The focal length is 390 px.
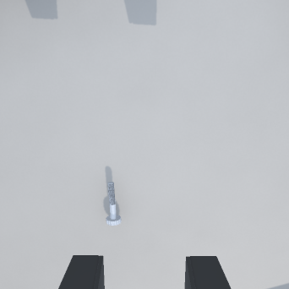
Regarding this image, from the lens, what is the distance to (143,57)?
6.57 inches

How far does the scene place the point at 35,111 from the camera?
176 mm

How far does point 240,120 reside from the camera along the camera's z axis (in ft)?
0.568

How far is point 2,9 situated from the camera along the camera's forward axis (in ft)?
0.537

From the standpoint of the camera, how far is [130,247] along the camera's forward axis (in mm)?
195

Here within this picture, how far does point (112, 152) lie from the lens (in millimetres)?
180

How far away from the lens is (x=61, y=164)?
183 millimetres

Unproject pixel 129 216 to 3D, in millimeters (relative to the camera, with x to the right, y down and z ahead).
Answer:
(-7, 35, 190)

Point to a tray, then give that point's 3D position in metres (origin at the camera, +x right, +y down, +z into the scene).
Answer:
(151, 95), at (0.003, -0.021, 0.172)

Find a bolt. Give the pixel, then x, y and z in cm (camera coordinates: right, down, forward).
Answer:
(112, 215), at (-1.5, 3.4, 18.4)

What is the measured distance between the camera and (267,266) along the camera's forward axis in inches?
7.65

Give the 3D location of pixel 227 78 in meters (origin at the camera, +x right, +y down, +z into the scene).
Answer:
(0.036, -0.028, 0.168)
